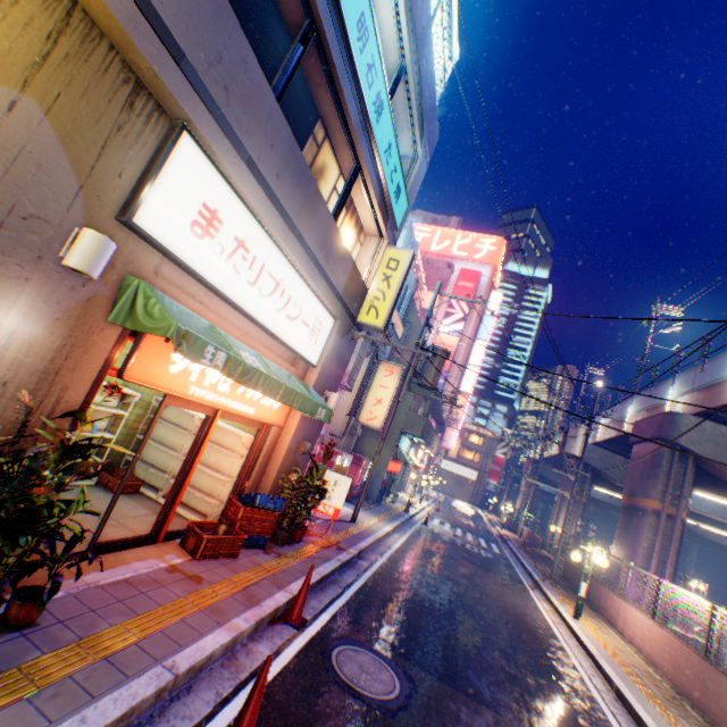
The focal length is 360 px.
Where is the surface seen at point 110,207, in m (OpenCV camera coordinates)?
(-2.68, -1.66, 3.86)

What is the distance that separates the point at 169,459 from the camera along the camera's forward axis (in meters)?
8.64

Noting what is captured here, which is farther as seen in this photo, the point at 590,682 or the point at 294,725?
the point at 590,682

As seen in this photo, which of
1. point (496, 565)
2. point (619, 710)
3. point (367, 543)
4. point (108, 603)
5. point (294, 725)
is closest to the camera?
point (294, 725)

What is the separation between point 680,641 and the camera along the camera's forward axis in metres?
9.50

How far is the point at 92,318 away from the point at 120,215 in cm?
117

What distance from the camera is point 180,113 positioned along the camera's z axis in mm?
4059

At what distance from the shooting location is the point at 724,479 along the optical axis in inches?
651

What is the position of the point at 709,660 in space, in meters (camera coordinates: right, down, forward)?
(7.71, 6.62, 8.10)

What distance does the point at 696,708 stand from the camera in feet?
26.6

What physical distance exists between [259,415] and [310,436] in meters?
2.37

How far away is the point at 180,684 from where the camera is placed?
369cm

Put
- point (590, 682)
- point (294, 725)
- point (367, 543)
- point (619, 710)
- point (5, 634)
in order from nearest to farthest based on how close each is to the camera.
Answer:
point (5, 634), point (294, 725), point (619, 710), point (590, 682), point (367, 543)

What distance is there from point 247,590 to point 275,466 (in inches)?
118

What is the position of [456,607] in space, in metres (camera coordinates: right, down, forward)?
(2.36, 6.21, 9.27)

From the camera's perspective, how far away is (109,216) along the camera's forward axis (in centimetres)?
387

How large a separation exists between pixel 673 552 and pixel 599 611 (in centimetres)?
464

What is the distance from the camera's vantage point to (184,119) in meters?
4.14

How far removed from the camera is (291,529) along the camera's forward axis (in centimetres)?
851

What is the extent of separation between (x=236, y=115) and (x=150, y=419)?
23.5 ft

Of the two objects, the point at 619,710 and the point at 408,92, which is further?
the point at 408,92

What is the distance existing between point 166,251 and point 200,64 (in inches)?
81.5

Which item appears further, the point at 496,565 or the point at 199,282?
the point at 496,565
